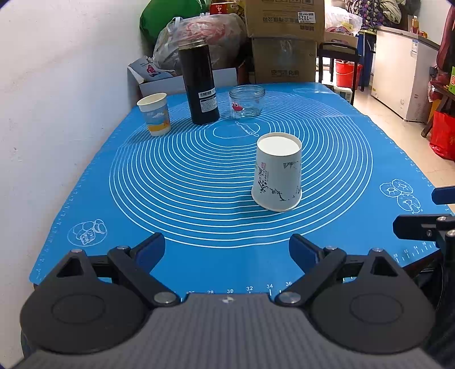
Compared to the white paper cup, which way vertically is the black flask in the image, down or up?
Answer:
up
I'm trying to figure out the layout here. Is the white paper cup on the left or the right of the black flask in the photo?
Answer:
right
Can you tell whether the black flask is farther from the camera or closer to it than the white paper cup?
Answer:
farther
Is the white paper cup too wide to fit between the fingers when they open to 0.1 m?
Answer:
nope
